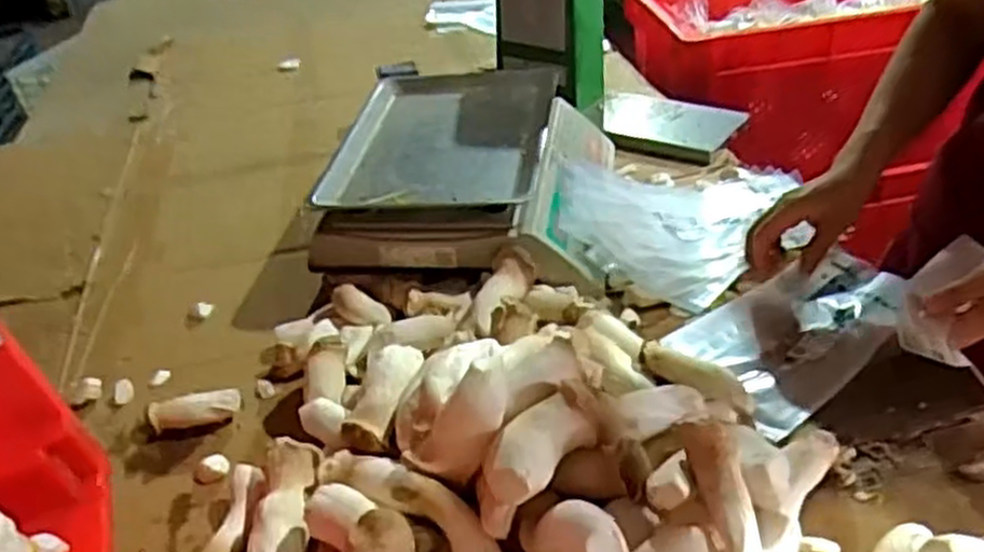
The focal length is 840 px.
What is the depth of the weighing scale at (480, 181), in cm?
99.3
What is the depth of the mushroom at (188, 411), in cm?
78.5
